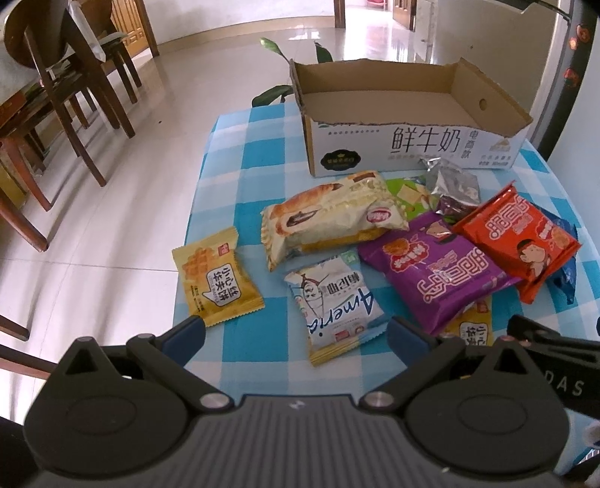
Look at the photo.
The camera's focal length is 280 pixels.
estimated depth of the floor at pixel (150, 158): 87 cm
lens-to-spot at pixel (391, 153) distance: 27 cm
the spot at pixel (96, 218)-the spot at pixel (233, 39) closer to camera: the spot at pixel (96, 218)
